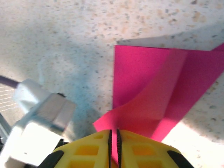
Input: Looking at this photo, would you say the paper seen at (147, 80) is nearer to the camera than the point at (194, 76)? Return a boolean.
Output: false
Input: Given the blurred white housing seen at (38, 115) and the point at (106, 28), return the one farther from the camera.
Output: point at (106, 28)
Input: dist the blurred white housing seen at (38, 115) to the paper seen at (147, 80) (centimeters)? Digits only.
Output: 8.4
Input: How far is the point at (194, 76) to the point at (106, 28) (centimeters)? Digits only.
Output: 8.6
